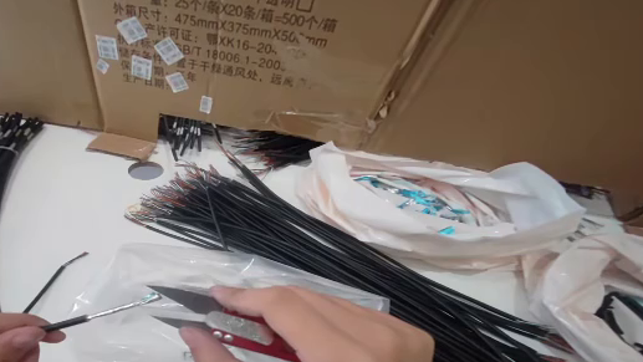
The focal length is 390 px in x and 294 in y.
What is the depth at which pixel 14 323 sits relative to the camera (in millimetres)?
127

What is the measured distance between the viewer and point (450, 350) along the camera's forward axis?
39.7 cm

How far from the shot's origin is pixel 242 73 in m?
0.52

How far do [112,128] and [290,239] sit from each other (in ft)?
1.18

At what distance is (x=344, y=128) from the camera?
56.8cm

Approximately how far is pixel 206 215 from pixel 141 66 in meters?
0.26

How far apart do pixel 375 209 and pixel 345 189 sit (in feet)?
0.17

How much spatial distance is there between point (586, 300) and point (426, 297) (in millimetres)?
180

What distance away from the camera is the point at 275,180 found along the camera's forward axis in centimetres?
59.7

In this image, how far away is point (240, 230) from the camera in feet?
1.53

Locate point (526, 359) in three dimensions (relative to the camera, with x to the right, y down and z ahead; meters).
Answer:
(0.199, 0.232, 0.409)

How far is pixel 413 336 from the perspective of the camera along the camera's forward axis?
0.16 metres

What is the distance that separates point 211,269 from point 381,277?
0.23 meters

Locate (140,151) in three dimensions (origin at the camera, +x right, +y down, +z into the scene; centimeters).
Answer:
(-26.5, -6.4, 57.4)

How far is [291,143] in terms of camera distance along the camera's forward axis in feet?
2.13

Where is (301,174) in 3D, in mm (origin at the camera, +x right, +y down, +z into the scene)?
(-32, -12, 616)

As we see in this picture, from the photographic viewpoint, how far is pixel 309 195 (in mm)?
556
